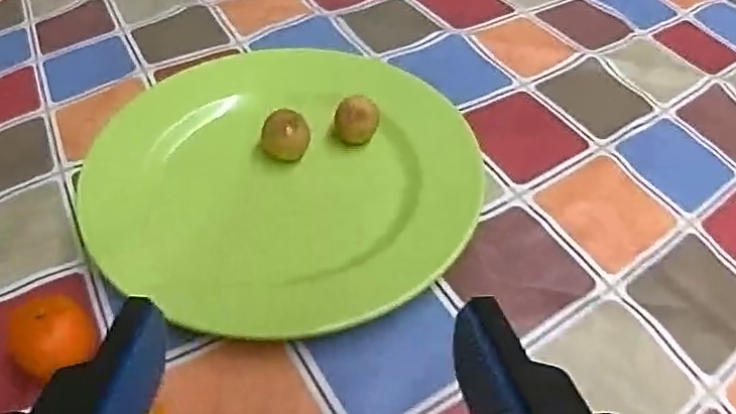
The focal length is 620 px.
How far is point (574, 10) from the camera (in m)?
0.49
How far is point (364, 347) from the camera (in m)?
0.27
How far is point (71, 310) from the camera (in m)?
0.25
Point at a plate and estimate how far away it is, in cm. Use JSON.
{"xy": [261, 254], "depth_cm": 30.4}
